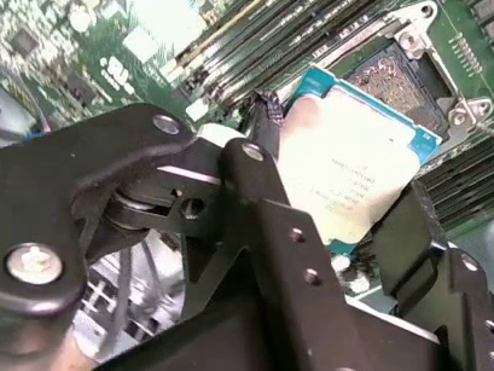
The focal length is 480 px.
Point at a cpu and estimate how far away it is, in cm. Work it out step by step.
Pixel: (353, 166)
Opposite edges: (286, 115), (395, 201)
Size in the image = sqrt((395 - 286)^2 + (201 - 115)^2) = 139 px
True size: about 4.5 cm
Distance = focal length * true size / size in the image = 480 * 4.5 / 139 = 15.5 cm
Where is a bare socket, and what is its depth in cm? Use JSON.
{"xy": [401, 76], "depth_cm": 22.7}
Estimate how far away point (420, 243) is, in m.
0.13
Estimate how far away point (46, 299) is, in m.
0.06
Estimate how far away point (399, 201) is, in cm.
15.5
